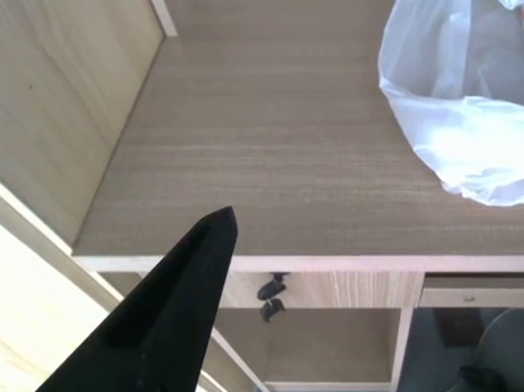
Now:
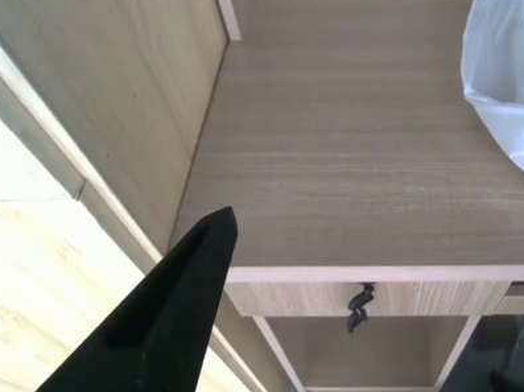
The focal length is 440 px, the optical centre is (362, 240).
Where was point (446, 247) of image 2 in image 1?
[348, 237]
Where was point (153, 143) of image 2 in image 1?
[57, 134]
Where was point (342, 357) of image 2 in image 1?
[303, 352]
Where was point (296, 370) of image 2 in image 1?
[248, 364]
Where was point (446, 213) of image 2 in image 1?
[353, 204]
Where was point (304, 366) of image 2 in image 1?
[263, 361]
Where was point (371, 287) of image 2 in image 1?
[280, 277]
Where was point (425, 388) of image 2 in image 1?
[385, 384]
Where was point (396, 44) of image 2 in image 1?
[330, 39]
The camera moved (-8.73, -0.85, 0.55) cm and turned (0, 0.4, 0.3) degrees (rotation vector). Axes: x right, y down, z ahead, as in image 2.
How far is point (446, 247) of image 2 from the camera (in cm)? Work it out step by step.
In image 1: (348, 237)
Lens distortion: small
With the camera's turn undone = (348, 237) rotated by (0, -0.4, -0.3) degrees = (345, 237)
Shift in x = 345 − 446 = -101 px
Pixels from centre = 345 − 362 = -17 px
Depth = (focal length × move right − pixels from centre × move ahead) ÷ shift = (440 × (-8.73) − (-17) × 0.55) ÷ (-101) = (-3841.2 − (-9.35)) ÷ (-101) = -3831.85 ÷ (-101) = 37.9 cm
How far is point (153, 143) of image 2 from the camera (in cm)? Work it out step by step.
In image 1: (57, 134)
Lens distortion: small
With the camera's turn undone = (57, 134) rotated by (0, -0.4, -0.3) degrees = (52, 135)
Shift in x = 52 − 153 = -101 px
Pixels from centre = 52 − 362 = -310 px
Depth = (focal length × move right − pixels from centre × move ahead) ÷ shift = (440 × (-8.73) − (-310) × 0.55) ÷ (-101) = (-3841.2 − (-170.5)) ÷ (-101) = -3670.7 ÷ (-101) = 36.3 cm
